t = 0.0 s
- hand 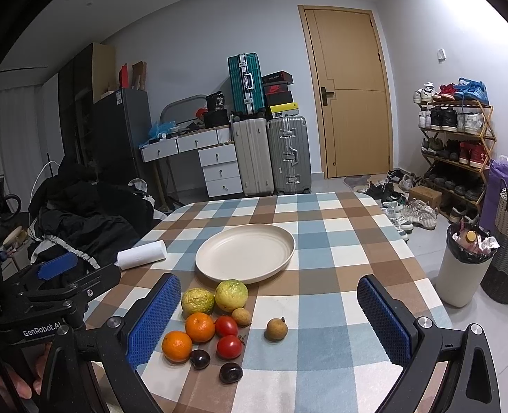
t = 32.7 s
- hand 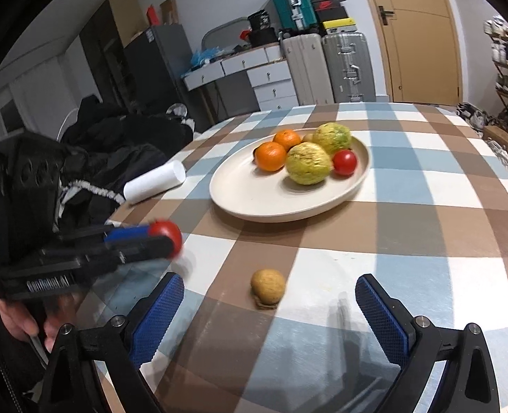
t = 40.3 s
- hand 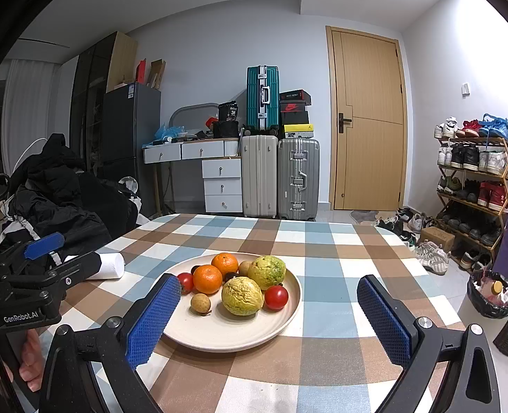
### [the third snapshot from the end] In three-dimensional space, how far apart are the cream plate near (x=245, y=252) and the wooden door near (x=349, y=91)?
Around 8.4 feet.

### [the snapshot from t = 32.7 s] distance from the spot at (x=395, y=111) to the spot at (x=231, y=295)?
Around 1.6 feet.

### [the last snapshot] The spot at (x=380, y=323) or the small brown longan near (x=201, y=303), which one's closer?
The spot at (x=380, y=323).

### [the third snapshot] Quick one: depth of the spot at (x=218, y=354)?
Around 0.6 feet.

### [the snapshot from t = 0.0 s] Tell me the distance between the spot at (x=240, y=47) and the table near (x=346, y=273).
Around 8.8 feet.

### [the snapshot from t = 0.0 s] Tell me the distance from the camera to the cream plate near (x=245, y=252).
Around 1.5 feet.

